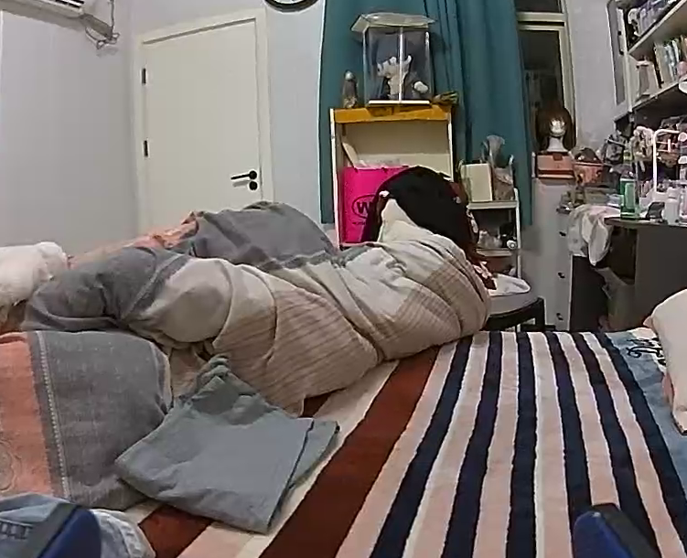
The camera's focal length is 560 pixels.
- What distance is pixel (371, 352) from the camera at?
(A) 1.05 m
(B) 7.30 m
(C) 2.00 m
(D) 3.82 m
- A
- What is the depth value of pixel (629, 344)?
(A) 2.54 m
(B) 0.28 m
(C) 0.58 m
(D) 1.21 m
- D
- distance camera pixel (563, 288)
(A) 2.89 m
(B) 10.18 m
(C) 1.54 m
(D) 5.43 m
- A
- From the camera's point of view, which is nearer: pixel (339, 477) or pixel (47, 156)?
(A) pixel (339, 477)
(B) pixel (47, 156)
- A
- Give me the depth of pixel (213, 338).
(A) 0.43 m
(B) 0.83 m
(C) 0.12 m
(D) 0.22 m
- B
- Distance of pixel (649, 97) from the lens?
(A) 6.82 m
(B) 4.65 m
(C) 2.16 m
(D) 3.17 m
- C
- how far is it pixel (371, 352) to pixel (649, 97)
(A) 4.22 m
(B) 8.99 m
(C) 1.98 m
(D) 0.93 m
- C
